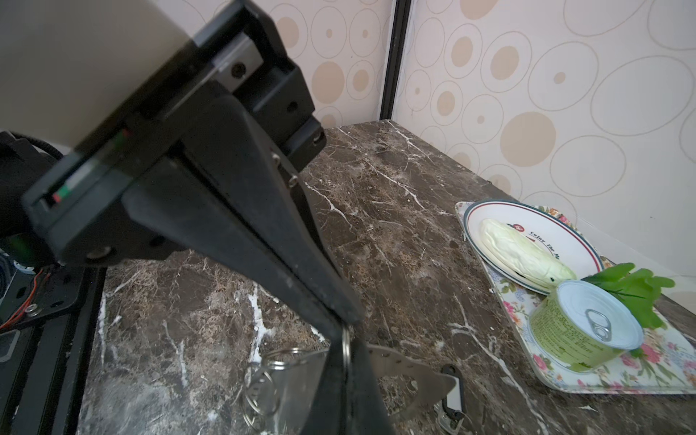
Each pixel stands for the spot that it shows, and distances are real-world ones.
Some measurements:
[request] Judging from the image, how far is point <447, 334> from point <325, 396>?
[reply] 279 mm
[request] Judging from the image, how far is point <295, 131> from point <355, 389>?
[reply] 107 mm
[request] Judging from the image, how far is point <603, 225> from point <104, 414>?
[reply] 735 mm
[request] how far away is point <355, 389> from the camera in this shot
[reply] 68 mm
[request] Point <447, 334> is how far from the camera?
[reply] 297 mm
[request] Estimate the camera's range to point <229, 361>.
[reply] 258 mm
